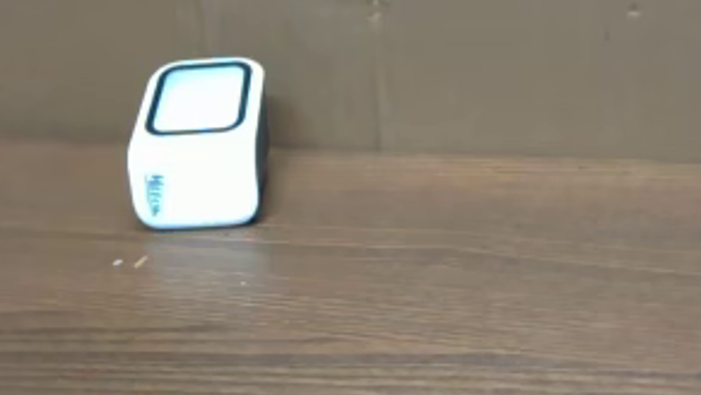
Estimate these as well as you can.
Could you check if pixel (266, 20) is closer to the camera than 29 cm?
nope
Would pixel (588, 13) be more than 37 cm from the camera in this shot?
yep
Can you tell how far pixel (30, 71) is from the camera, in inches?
28.8 in
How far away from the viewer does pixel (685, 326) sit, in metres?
0.415 m
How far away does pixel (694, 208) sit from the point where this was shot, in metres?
0.529 m
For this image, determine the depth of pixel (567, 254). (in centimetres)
49.0 cm
